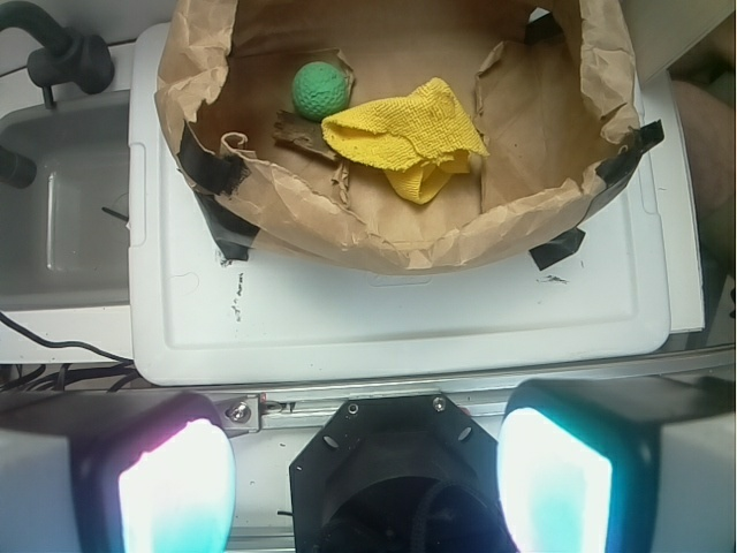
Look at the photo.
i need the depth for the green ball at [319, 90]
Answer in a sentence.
The range from the camera to the green ball at [319, 90] is 0.252 m.

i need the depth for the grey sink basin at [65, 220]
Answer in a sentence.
The range from the camera to the grey sink basin at [65, 220] is 0.369 m.

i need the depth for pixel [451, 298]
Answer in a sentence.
The range from the camera to pixel [451, 298] is 0.275 m.

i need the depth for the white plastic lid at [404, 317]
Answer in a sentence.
The range from the camera to the white plastic lid at [404, 317] is 0.275 m.

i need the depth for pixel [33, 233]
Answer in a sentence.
The range from the camera to pixel [33, 233] is 0.354 m.

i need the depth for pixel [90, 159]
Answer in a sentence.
The range from the camera to pixel [90, 159] is 0.365 m.

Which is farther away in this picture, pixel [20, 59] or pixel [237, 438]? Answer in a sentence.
Of pixel [20, 59] and pixel [237, 438], the more remote from the camera is pixel [20, 59].

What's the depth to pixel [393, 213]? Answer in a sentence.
From the lens, pixel [393, 213] is about 0.282 m away.

